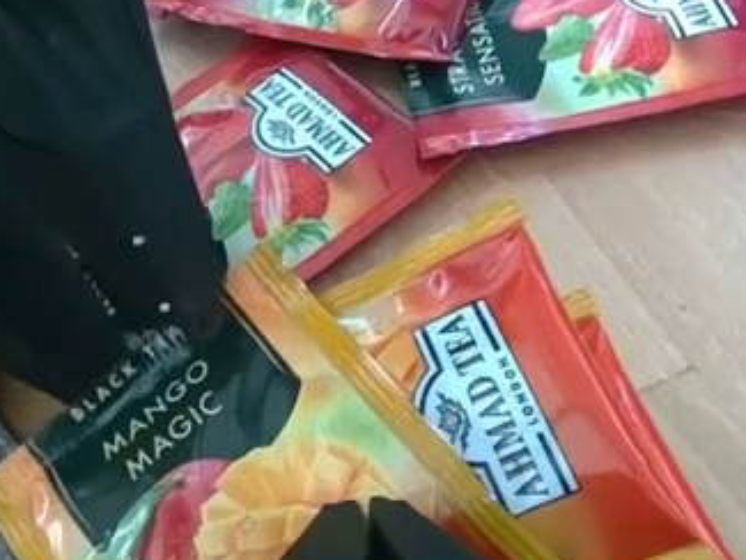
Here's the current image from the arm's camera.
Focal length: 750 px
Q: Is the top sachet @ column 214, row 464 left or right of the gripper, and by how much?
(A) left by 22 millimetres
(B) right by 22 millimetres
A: (A) left by 22 millimetres
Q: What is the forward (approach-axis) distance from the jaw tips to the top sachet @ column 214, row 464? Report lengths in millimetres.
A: 13 millimetres
